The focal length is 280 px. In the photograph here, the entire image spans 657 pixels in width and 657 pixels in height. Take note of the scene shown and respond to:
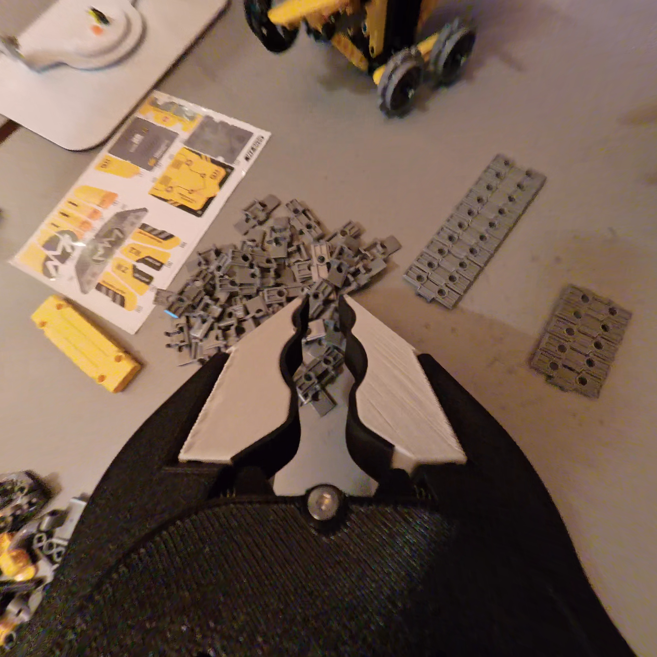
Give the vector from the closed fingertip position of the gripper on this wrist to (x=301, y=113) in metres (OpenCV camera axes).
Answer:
(-0.022, -0.166, 0.079)

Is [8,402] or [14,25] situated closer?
[8,402]

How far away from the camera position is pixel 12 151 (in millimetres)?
245

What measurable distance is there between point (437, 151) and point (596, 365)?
18.2 centimetres

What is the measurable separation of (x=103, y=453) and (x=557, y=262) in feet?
1.06

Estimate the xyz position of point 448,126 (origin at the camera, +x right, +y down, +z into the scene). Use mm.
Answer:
(94, -158, 216)

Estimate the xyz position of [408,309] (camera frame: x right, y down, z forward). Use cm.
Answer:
(5.3, -1.3, 18.4)

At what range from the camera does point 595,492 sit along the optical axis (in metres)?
0.15

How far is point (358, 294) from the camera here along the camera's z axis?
0.19 metres

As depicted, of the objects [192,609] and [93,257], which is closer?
[192,609]

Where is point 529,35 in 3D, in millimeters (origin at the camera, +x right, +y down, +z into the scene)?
(169, -246, 231)

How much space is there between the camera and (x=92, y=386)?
18.8 centimetres

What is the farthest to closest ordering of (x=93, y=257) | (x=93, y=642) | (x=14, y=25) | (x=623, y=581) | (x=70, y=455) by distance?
(x=14, y=25)
(x=93, y=257)
(x=70, y=455)
(x=623, y=581)
(x=93, y=642)

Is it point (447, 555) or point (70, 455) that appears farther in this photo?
point (70, 455)

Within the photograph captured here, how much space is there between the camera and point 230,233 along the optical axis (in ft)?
0.69

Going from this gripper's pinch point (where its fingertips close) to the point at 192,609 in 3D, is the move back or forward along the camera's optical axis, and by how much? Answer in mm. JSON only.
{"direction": "back", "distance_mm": 113}

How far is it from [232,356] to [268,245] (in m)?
0.13

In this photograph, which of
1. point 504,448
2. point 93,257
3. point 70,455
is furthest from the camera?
point 93,257

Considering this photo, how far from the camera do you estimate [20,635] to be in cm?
14.3

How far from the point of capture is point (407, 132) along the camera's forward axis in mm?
219

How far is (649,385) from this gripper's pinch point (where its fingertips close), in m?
0.19

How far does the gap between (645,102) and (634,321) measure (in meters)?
0.17

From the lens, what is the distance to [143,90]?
247 mm

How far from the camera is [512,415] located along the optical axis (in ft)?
0.54

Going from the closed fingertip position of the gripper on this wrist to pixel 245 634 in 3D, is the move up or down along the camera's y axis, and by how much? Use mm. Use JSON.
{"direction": "down", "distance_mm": 57}

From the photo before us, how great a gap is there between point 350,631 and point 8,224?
1.146 ft

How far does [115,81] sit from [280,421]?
14.04 inches
